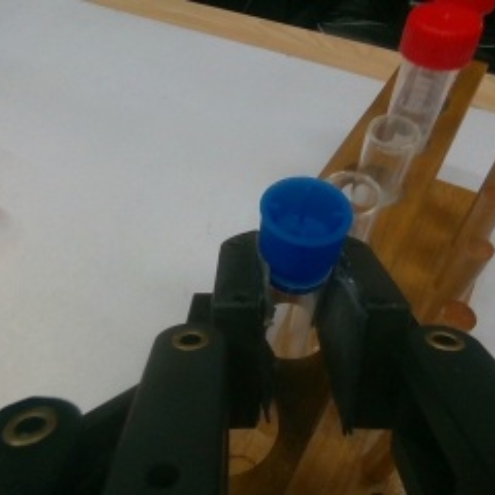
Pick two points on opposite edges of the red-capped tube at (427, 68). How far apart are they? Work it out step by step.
Physical size ~ 1.7 cm
Endpoints: (400, 55), (452, 81)
Size in the image = sqrt((452 - 400)**2 + (81 - 55)**2) = 58 px
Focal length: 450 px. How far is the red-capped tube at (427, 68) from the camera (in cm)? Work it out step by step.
Depth = focal length * physical size / size in the image = 450 * 1.7 / 58 = 13.2 cm
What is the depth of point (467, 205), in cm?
24.0
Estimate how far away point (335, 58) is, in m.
0.423
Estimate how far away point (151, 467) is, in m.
0.045
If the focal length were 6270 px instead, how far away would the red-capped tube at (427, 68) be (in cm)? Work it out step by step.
Depth = focal length * physical size / size in the image = 6270 * 1.7 / 58 = 183.8 cm
